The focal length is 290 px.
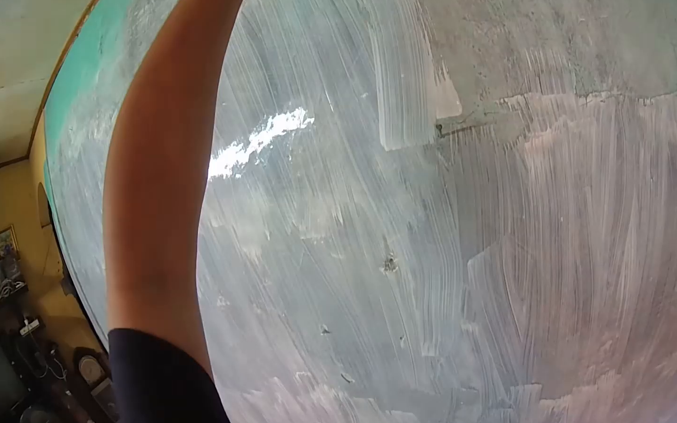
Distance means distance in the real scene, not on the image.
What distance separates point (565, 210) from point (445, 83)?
22.3 cm

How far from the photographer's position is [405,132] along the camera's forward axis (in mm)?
343

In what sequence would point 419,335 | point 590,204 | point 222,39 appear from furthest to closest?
point 419,335 → point 590,204 → point 222,39

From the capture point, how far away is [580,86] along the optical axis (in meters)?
0.235

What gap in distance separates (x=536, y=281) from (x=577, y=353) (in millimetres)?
194

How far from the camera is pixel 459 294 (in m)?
0.378

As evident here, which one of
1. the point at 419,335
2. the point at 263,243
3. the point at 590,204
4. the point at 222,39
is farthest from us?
the point at 263,243

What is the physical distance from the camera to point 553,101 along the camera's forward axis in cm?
25.8

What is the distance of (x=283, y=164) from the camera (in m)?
0.418

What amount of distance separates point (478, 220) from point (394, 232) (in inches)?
4.49

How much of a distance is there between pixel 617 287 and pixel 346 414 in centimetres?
60.9

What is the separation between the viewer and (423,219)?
36.7 centimetres

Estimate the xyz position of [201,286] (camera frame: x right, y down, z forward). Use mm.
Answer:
(-311, 164, 584)

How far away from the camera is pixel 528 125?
0.282 meters

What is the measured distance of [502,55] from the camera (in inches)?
10.53

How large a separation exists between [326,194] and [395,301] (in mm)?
190

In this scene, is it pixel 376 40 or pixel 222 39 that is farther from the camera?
pixel 376 40

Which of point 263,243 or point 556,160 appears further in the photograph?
point 263,243

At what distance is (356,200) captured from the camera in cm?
39.4

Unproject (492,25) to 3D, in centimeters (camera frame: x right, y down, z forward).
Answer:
(17.7, -22.8, 25.9)

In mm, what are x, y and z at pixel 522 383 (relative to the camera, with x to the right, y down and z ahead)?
(325, 315, 378)

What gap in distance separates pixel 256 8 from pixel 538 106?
1.398ft

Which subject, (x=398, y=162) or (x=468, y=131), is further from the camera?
(x=398, y=162)
